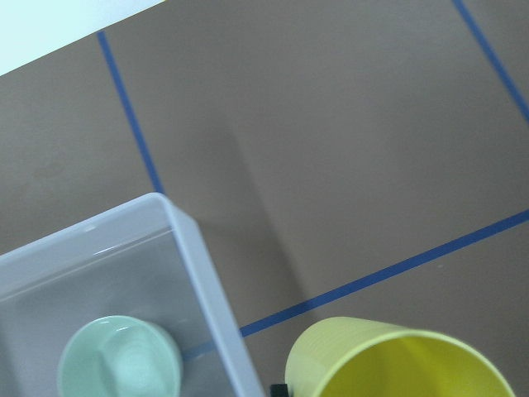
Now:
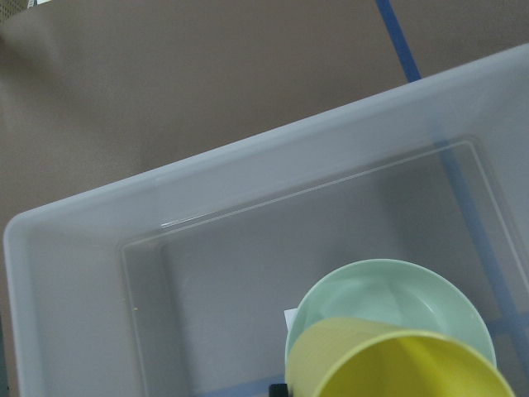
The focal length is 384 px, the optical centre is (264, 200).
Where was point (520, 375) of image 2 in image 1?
[216, 376]
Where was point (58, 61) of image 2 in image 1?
out of view
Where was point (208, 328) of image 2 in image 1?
[23, 369]
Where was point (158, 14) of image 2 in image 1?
out of view
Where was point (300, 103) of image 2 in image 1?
[81, 201]
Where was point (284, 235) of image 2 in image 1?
[72, 297]
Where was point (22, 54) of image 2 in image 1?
out of view
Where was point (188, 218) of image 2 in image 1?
[5, 291]
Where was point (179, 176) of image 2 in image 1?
out of view
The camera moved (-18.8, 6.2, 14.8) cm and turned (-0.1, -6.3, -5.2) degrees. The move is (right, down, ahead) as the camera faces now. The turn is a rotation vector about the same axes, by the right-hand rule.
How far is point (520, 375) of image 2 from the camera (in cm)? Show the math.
Same point in image 1: (216, 376)
Lens distortion: small
Corrected for the turn = (216, 376) rotated by (0.1, 6.3, 5.2) degrees = (243, 370)
Shift in x = 243 - 520 = -277 px
Pixels from centre = 243 - 264 = -21 px
Depth = (focal length * move right - pixels from centre * move ahead) / shift = (384 * (-18.8) - (-21) * 14.8) / (-277) = (-7219.2 - (-310.8)) / (-277) = -6908.4 / (-277) = 24.9 cm
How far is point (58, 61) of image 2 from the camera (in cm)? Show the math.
Same point in image 1: out of view, so can't triangulate
Depth by eye ~ 37.1 cm
